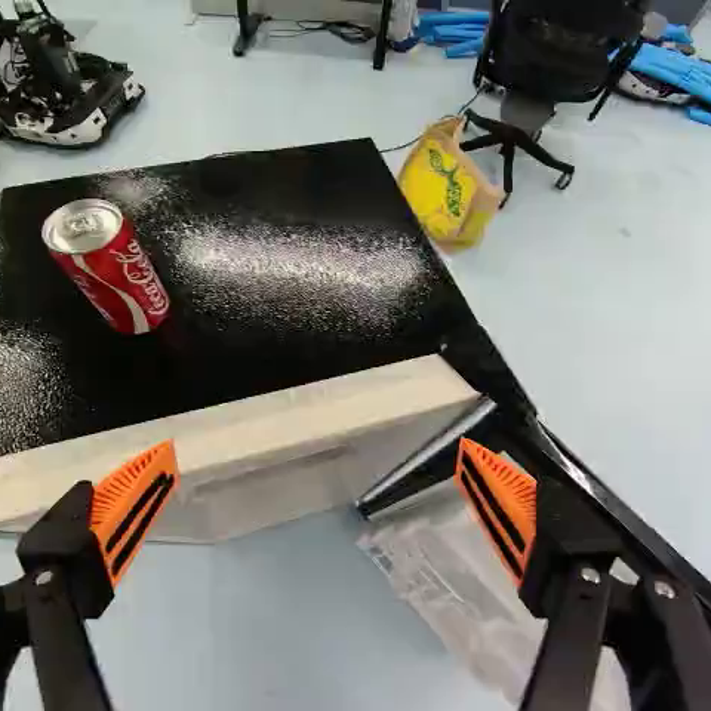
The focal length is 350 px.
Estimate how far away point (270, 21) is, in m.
2.390
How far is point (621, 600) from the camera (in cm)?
10.2
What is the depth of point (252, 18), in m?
2.310
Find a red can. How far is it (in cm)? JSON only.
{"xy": [86, 236], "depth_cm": 25.1}
